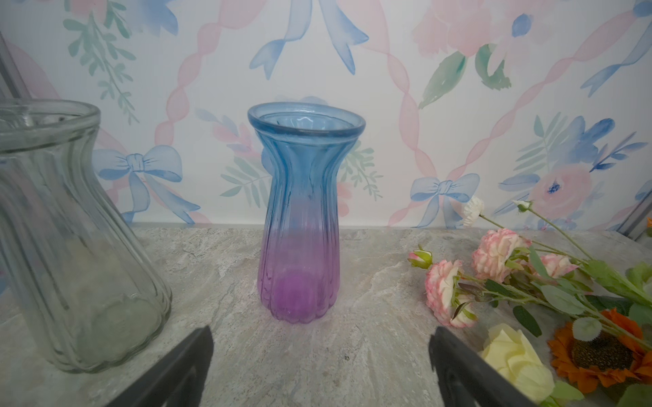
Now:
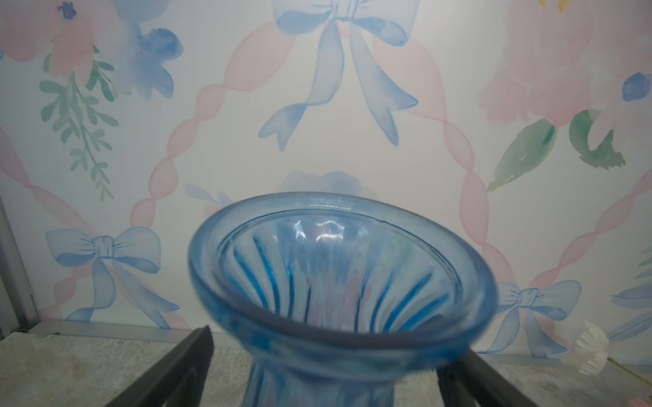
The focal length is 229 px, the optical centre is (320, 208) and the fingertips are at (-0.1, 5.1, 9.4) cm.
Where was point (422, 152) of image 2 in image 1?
[372, 79]
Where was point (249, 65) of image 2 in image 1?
[238, 6]
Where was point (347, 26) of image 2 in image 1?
out of view
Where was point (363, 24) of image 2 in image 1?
out of view
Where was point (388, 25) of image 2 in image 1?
out of view
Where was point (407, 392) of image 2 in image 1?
[360, 243]
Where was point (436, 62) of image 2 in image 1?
[382, 5]
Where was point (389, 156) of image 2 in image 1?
[348, 83]
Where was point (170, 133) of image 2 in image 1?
[179, 66]
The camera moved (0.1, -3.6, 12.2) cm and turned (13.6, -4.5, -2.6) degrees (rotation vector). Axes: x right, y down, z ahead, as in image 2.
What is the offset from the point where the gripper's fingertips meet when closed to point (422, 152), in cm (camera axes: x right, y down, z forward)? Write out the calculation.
Match in image 1: (372, 79)
Lens distortion: small
Corrected for the turn = (372, 79) rotated by (-13.6, 4.5, 2.6) degrees = (390, 144)
Disparity in x = 390 - 422 = -32 px
Pixels from centre = 390 - 320 = 70 px
Depth = (focal length × move right - pixels from centre × move ahead) / disparity = (229 × 0.1 - 70 × 12.2) / (-32) = (22.9 - 854) / (-32) = -831.1 / (-32) = 26.0 cm
Right of the camera ≈ 11.6 cm
Down from the camera ≈ -5.9 cm
Offset = (right, down, depth) - fingertips = (11.6, -5.9, 26.0) - (-0.1, 5.1, 9.4) = (11.7, -11.0, 16.6) cm
Is that point where the fingertips would close? no
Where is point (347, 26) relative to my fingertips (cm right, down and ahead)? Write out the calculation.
Match in image 1: out of view, so can't triangulate
Estimated depth ≈ 22.8 cm
Right of the camera ≈ 2.7 cm
Down from the camera ≈ -17.0 cm
Offset = (right, down, depth) - fingertips = (2.7, -17.0, 22.8) - (-0.1, 5.1, 9.4) = (2.8, -22.1, 13.4) cm
Is that point where the fingertips would close? no
